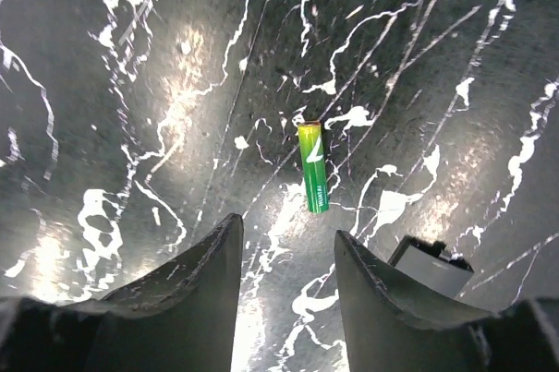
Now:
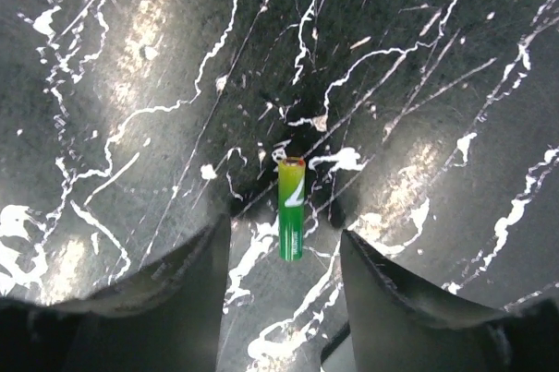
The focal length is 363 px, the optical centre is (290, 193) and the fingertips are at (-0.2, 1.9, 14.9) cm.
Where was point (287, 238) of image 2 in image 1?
[312, 193]
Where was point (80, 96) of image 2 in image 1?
[137, 92]
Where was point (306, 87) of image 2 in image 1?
[313, 57]
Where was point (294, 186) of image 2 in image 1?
[312, 144]
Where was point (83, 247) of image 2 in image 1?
[148, 220]
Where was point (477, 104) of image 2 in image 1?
[468, 50]
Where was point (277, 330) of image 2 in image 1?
[316, 285]
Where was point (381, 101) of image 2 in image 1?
[380, 60]
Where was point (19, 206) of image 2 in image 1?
[97, 189]
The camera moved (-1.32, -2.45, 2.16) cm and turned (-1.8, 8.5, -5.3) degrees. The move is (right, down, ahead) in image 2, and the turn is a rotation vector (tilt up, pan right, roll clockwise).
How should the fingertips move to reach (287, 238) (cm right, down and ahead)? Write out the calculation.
In image 1: (312, 193)
Lens distortion: small
With the camera's turn undone = (312, 193) rotated by (1.8, -8.5, 5.3) degrees = (259, 181)
Parallax in y = 181 - 238 = -57 px
Pixels from centre = 181 - 193 = -12 px
Depth = (focal length · move down - pixels from centre · move ahead) / parallax = (363 · (-2.45) - (-12) · 2.16) / (-57) = (-889.35 - (-25.92)) / (-57) = -863.43 / (-57) = 15.1 cm
Right of the camera = (x - centre x) · depth / focal length = (287 - 290) · 15.1 / 363 = -0.1 cm
Down from the camera = (y - centre y) · depth / focal length = (238 - 193) · 15.1 / 363 = 1.9 cm
Offset = (right, down, depth) - fingertips = (-0.1, 1.9, 15.1) - (-0.2, 1.9, 14.9) = (0.1, 0.0, 0.2) cm
Between the fingers? yes
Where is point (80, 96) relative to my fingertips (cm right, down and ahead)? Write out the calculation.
In image 1: (137, 92)
Lens distortion: small
With the camera's turn undone = (137, 92) rotated by (1.8, -8.5, 5.3) degrees = (79, 54)
Parallax in y = 54 - 96 = -42 px
Pixels from centre = 54 - 193 = -139 px
Depth = (focal length · move down - pixels from centre · move ahead) / parallax = (363 · (-2.45) - (-139) · 2.16) / (-42) = (-889.35 - (-300.24)) / (-42) = -589.11 / (-42) = 14.0 cm
Right of the camera = (x - centre x) · depth / focal length = (80 - 290) · 14.0 / 363 = -8.1 cm
Down from the camera = (y - centre y) · depth / focal length = (96 - 193) · 14.0 / 363 = -3.7 cm
Offset = (right, down, depth) - fingertips = (-8.1, -3.7, 14.0) - (-0.2, 1.9, 14.9) = (-7.9, -5.6, -0.9) cm
Between the fingers? no
